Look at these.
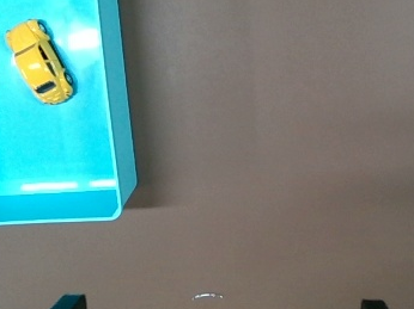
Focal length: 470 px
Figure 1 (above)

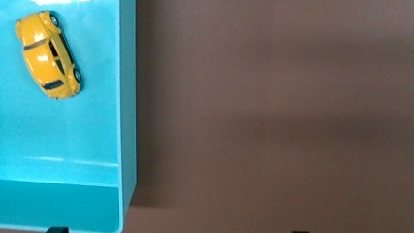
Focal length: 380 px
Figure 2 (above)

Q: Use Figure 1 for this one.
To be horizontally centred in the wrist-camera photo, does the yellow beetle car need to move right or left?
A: right
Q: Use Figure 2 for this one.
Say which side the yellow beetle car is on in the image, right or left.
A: left
